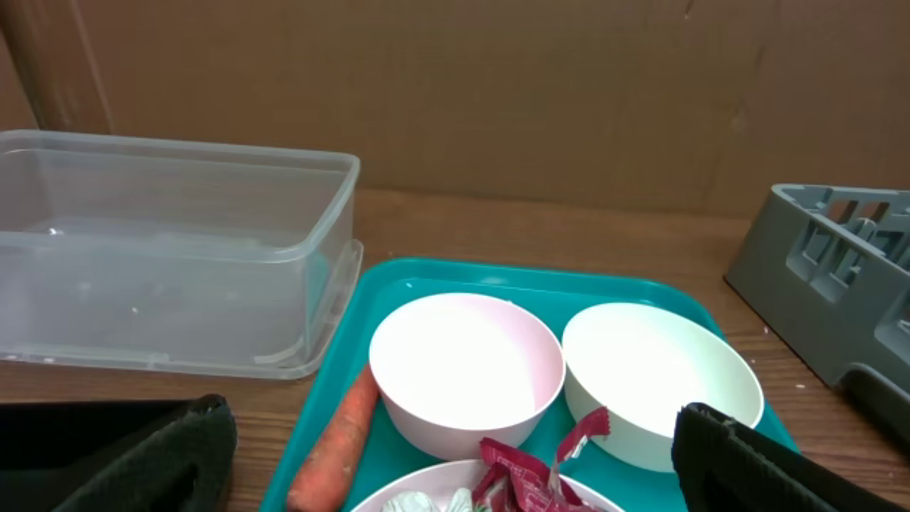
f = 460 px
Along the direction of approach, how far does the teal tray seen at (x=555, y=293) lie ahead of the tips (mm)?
298mm
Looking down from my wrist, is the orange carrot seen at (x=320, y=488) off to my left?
yes
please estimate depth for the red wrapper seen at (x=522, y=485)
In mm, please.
218mm
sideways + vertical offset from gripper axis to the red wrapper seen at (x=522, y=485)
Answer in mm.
right: 32mm, then down: 121mm
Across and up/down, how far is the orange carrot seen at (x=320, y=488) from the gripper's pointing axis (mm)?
left: 65mm, then down: 126mm
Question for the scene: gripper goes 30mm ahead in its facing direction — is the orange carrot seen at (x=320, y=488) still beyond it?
yes
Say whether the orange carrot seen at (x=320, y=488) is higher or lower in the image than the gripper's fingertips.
lower
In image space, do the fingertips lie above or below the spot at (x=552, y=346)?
below
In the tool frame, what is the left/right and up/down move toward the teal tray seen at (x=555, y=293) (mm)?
right: 91mm, then down: 146mm
